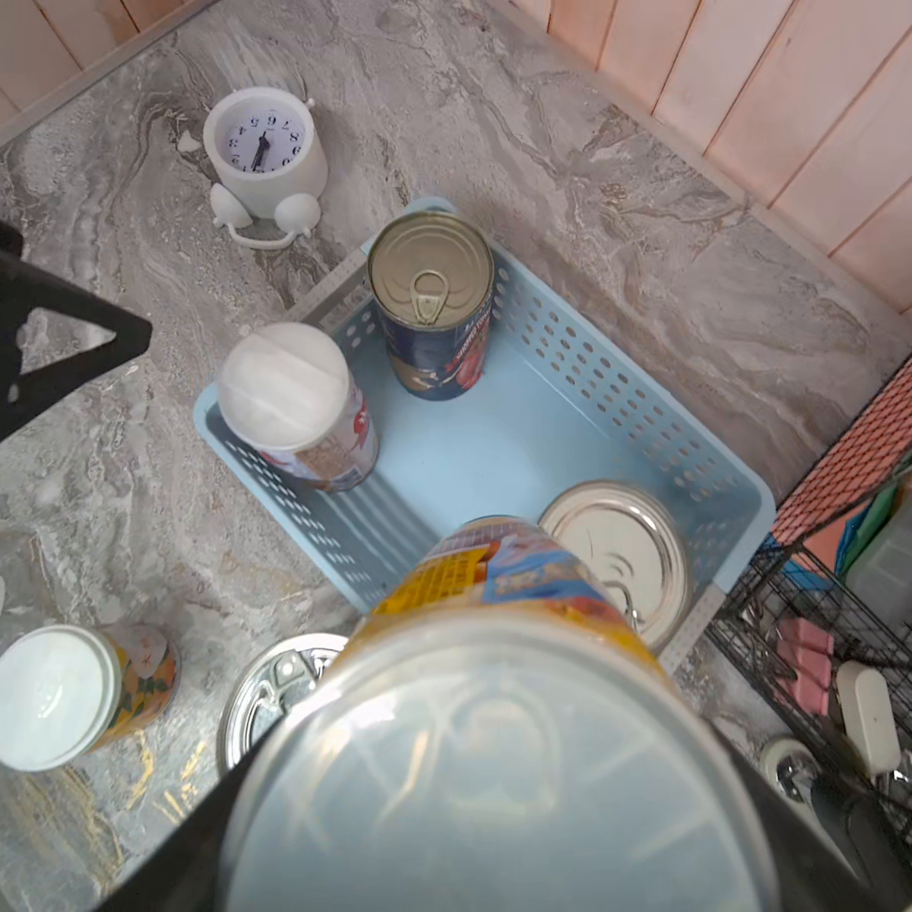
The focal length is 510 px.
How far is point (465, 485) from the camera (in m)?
0.382
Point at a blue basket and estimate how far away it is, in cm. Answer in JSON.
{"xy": [562, 419], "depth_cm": 40.0}
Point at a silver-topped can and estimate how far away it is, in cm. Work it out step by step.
Pixel: (430, 261)
Opposite edges: (378, 305), (491, 305)
Span in the image = 491 - 378 = 113 px
Physical span ~ 6.5 cm
Depth = focal length * physical span / span in the image = 510 * 6.5 / 113 = 29.3 cm
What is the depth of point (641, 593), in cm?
26.1
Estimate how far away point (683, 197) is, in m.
0.466
